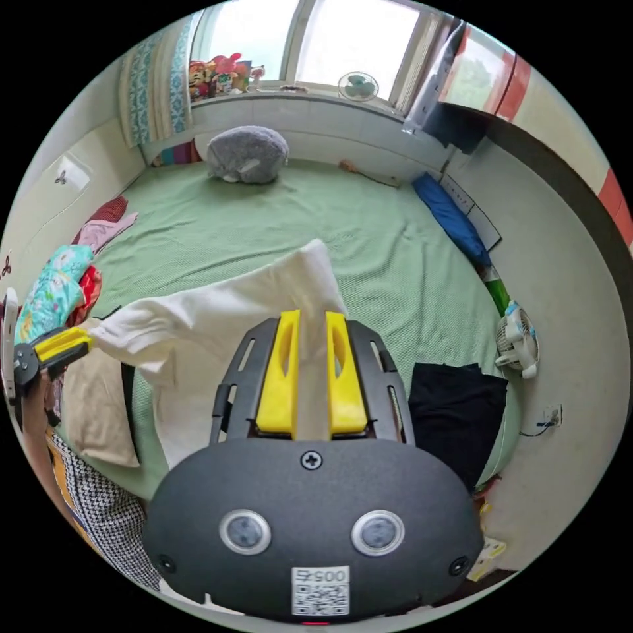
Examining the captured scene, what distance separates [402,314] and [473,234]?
673mm

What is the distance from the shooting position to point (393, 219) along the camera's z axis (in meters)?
0.692

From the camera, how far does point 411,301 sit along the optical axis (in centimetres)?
50.1

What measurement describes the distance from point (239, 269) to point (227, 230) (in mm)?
193

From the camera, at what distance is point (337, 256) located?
53.6 centimetres

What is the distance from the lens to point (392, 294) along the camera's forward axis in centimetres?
50.1

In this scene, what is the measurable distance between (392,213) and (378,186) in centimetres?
28.7

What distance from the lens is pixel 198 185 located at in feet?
2.085

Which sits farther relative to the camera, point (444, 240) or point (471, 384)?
point (444, 240)

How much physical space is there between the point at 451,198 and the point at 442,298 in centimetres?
75.1

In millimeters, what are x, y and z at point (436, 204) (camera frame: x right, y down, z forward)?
(661, -651, 783)

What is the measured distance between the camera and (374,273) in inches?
20.64

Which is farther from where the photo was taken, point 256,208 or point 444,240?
point 444,240

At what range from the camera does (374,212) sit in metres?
0.690

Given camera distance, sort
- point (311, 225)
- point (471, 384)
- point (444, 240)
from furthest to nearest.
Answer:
1. point (444, 240)
2. point (311, 225)
3. point (471, 384)

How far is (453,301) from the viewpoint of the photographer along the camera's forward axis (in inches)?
21.25

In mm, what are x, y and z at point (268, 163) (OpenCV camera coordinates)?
(-210, -660, 588)

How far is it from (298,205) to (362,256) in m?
0.340

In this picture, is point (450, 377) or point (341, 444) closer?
point (341, 444)

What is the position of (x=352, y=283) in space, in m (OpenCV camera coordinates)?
(0.093, -0.100, 0.488)

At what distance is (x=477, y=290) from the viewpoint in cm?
60.0

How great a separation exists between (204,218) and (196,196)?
21.5 centimetres

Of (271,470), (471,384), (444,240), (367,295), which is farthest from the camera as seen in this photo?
(444,240)
